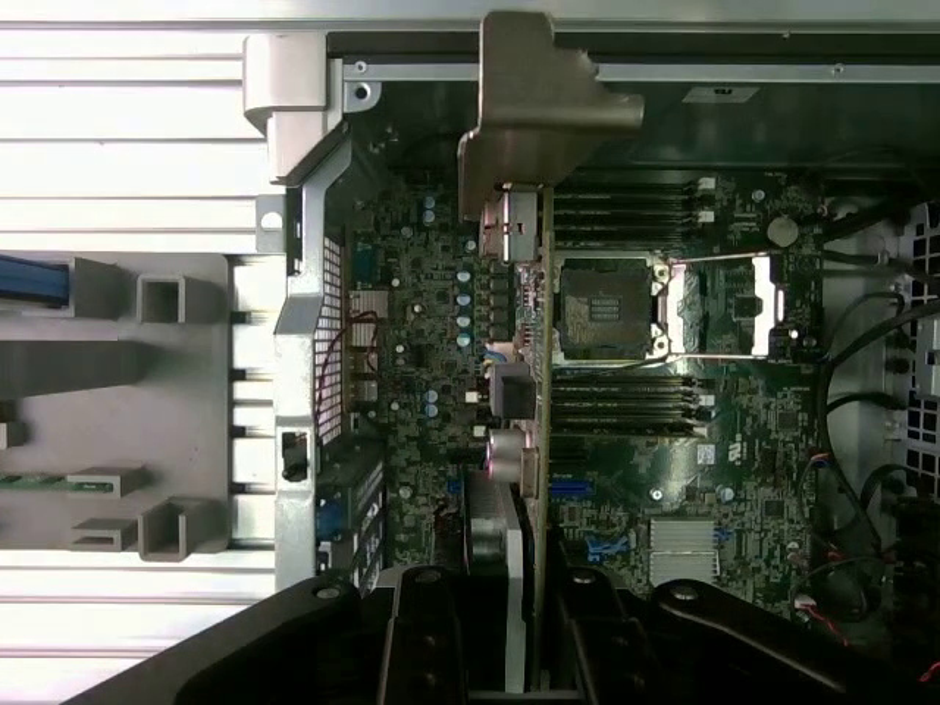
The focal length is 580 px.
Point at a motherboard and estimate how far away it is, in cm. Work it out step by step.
Pixel: (683, 279)
Edges: (353, 392), (811, 392)
Size in pixels = 811 - 353 = 458 px
True size ~ 29.6 cm
Distance from the camera = focal length * true size / size in pixels = 580 * 29.6 / 458 = 37.5 cm
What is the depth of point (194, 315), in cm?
36.8
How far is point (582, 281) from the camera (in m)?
0.373
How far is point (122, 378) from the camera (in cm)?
37.9
